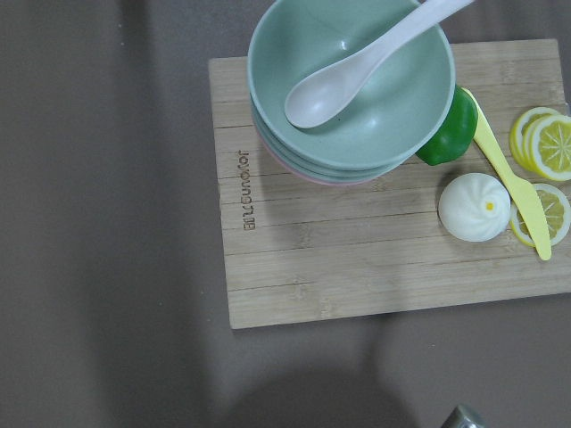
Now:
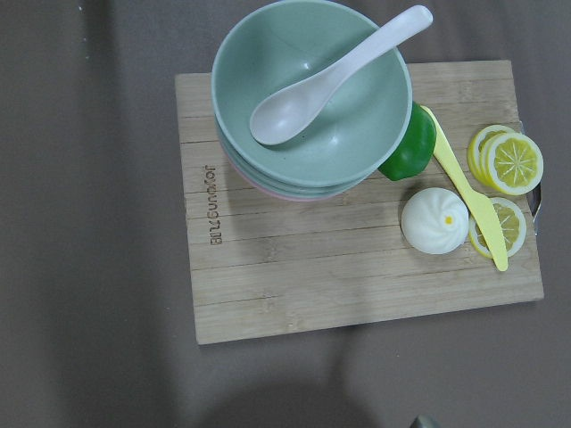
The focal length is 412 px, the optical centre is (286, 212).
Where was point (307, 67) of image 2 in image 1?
[344, 47]
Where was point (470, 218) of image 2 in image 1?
[512, 204]
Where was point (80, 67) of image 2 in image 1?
[116, 53]
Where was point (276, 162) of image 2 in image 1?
[311, 145]
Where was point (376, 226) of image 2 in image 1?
[413, 212]
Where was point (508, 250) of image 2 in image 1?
[552, 238]
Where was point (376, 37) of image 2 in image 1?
[417, 14]
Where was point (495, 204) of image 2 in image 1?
[539, 190]
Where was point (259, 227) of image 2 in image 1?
[292, 213]
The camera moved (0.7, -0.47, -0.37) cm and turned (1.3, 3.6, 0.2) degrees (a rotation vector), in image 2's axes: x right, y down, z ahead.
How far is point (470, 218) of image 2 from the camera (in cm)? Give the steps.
Match in image 1: (512, 204)
Lens distortion: small
With the camera's turn undone = (512, 204) rotated by (-1.3, -3.6, -0.2) degrees = (479, 213)
Disparity in x = 479 − 470 = 9 px, too small to triangulate
Estimated depth ≈ 38.6 cm
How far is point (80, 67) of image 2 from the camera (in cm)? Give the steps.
Match in image 1: (116, 53)
Lens distortion: small
With the camera's turn undone = (116, 53) rotated by (-1.3, -3.6, -0.2) degrees = (86, 60)
Disparity in y = 60 − 67 = -7 px, too small to triangulate
Estimated depth ≈ 36.9 cm
